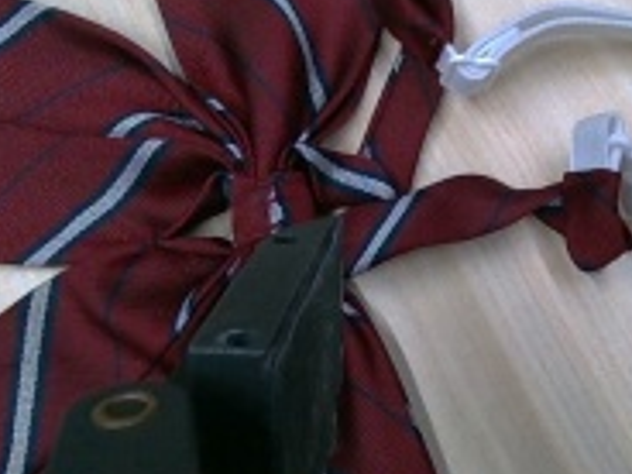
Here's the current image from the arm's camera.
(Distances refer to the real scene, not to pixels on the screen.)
Prompt: What's the length of the vector from pixel (400, 262) to pixel (80, 331)?
Response: 7.0cm

Prompt: Can you measure pixel (534, 321) to pixel (626, 400)?
Response: 2.6cm

Prompt: Does the camera see pixel (266, 365) at a greater distance than pixel (400, 262)?
Response: nope

Prompt: From this vantage point, how far off is pixel (238, 12)?
Response: 17.2cm

Prompt: How far is pixel (626, 400) from me, looking through this camera?
Response: 15.4cm

